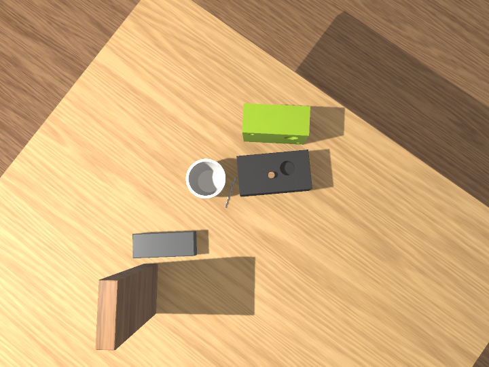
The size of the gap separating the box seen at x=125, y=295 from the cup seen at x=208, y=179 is 0.129 m.
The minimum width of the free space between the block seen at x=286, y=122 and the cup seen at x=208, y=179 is 0.058 m.
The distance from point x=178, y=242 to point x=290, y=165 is 0.217 m.
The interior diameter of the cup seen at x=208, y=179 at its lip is 0.054 m.
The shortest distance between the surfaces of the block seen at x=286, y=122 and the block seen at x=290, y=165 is 0.016 m.
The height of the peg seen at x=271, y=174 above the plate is 0.006 m.
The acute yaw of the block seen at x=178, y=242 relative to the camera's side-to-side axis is 2°.
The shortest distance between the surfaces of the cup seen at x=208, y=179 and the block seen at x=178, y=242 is 0.055 m.
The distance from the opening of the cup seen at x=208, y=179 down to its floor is 0.042 m.
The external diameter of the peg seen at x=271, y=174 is 0.010 m.
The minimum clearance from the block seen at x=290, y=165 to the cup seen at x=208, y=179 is 0.020 m.
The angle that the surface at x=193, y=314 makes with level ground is 0°.
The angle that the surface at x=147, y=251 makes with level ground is 0°.
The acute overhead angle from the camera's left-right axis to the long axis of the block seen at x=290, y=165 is 5°.
